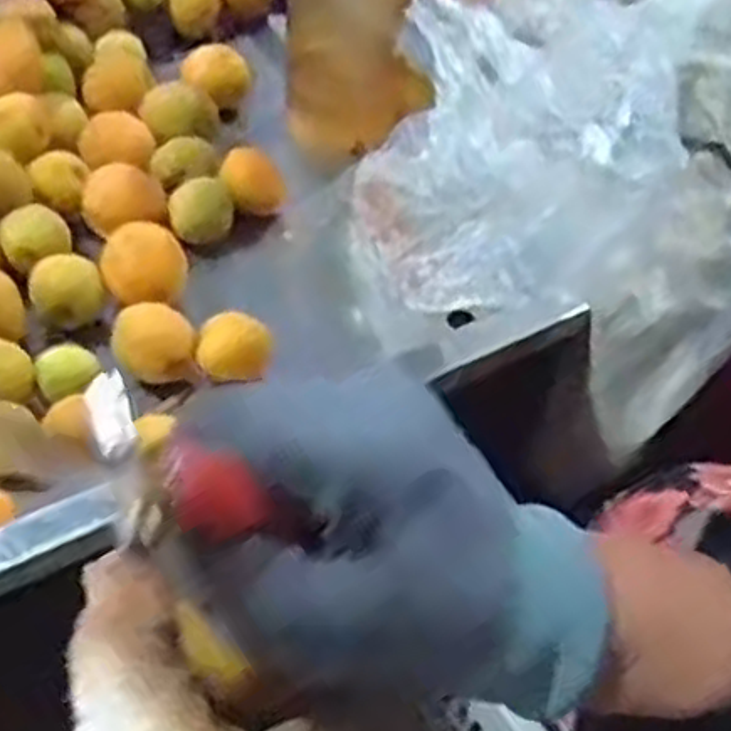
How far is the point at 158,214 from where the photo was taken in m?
0.703

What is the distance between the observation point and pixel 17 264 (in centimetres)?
66.0

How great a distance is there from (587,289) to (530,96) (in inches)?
4.40

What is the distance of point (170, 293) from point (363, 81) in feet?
0.806

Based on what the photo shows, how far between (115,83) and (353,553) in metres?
0.614

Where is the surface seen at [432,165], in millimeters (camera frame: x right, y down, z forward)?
(39, -114, 649)

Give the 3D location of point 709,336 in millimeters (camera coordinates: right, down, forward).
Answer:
(201, -13, 626)

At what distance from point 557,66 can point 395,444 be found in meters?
0.415

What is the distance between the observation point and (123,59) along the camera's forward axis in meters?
0.793

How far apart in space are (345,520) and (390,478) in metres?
0.015

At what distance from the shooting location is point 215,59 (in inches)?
32.05

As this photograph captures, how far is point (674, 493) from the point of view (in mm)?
508

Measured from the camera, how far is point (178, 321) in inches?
23.98

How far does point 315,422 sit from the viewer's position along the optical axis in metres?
0.244

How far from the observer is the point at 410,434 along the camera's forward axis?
0.253 m

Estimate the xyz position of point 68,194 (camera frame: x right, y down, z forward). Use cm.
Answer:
(-19.9, -11.0, 70.3)

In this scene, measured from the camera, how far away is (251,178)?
710 millimetres
